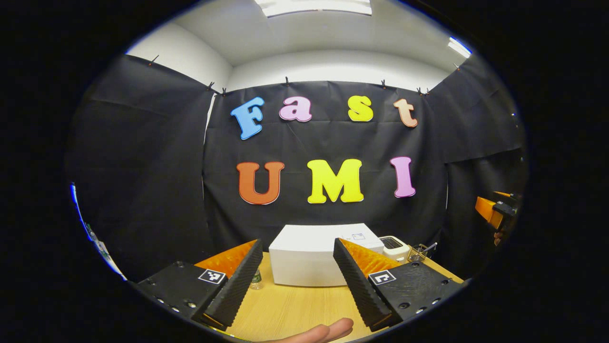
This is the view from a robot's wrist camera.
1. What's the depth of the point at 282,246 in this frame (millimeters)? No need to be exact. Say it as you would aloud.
Four hundred fifty-two millimetres
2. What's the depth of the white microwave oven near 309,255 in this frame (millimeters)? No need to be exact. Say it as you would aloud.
Four hundred nineteen millimetres
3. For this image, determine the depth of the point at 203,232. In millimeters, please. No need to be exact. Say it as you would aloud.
Seven hundred sixty-six millimetres
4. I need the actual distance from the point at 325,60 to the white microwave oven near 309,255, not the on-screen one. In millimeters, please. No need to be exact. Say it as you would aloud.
One thousand seven hundred fifty-four millimetres
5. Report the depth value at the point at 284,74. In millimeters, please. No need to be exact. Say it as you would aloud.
One thousand seventy-nine millimetres
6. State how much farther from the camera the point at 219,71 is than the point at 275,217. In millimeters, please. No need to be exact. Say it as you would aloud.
One hundred seventy-five millimetres
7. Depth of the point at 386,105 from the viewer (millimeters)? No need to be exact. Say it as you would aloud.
Nine hundred ten millimetres
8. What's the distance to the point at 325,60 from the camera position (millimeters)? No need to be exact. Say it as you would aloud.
One thousand one hundred twenty-seven millimetres
